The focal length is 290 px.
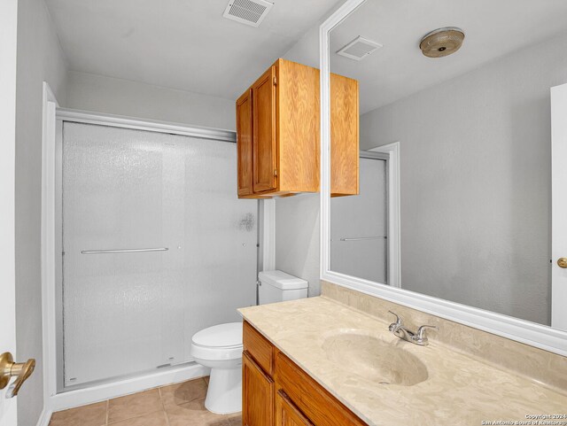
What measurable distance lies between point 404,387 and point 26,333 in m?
1.73

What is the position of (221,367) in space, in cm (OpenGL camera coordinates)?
(-39, -99, -186)

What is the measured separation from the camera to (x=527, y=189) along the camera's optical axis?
84 centimetres

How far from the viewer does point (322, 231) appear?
177 cm

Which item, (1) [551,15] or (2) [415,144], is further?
(2) [415,144]

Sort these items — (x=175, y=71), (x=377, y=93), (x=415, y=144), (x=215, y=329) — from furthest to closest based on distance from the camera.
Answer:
1. (x=175, y=71)
2. (x=215, y=329)
3. (x=377, y=93)
4. (x=415, y=144)

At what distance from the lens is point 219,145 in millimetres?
2455

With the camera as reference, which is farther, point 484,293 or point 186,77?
point 186,77

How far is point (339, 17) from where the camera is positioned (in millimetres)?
1609

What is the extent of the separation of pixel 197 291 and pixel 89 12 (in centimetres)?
203

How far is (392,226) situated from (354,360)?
595 mm

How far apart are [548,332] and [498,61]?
812 millimetres

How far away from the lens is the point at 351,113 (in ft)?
5.18

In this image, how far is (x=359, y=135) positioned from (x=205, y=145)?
1375 millimetres

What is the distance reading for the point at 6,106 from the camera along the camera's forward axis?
2.02ft

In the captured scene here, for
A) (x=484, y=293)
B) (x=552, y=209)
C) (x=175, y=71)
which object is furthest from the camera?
(x=175, y=71)

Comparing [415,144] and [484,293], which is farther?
[415,144]

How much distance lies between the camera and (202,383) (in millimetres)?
2258

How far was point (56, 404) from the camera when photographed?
6.26 feet

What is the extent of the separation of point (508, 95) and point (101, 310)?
2.53m

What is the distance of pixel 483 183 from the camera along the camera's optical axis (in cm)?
95

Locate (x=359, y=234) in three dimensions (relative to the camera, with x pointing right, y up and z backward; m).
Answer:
(0.40, -0.11, -1.55)

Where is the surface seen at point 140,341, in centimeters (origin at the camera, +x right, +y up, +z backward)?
(-107, -96, -218)
